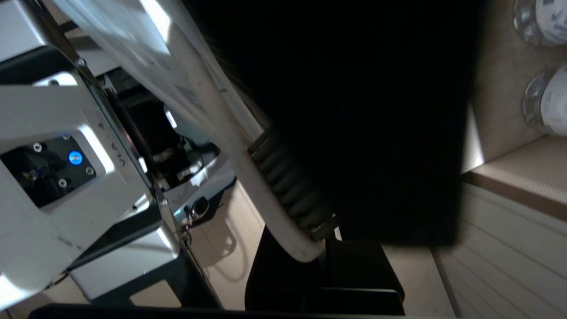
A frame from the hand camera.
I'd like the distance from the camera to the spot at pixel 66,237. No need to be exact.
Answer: 22 cm
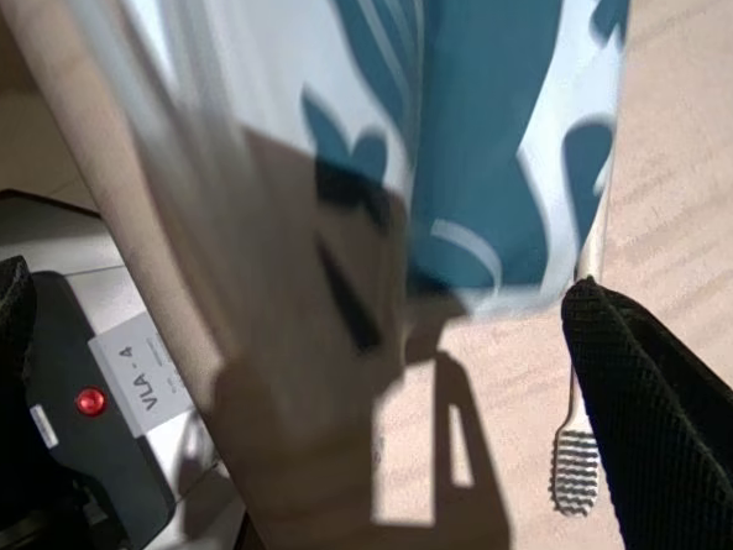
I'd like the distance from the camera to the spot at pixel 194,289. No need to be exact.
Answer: 24 cm
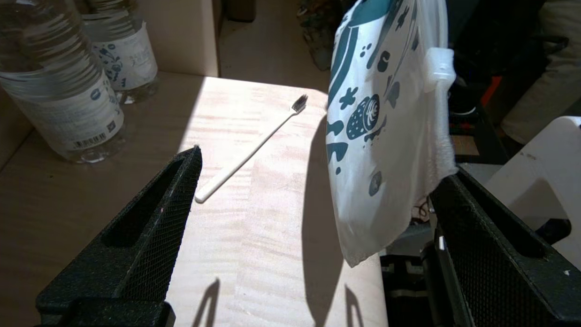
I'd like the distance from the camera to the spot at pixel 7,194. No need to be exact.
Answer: 27 cm
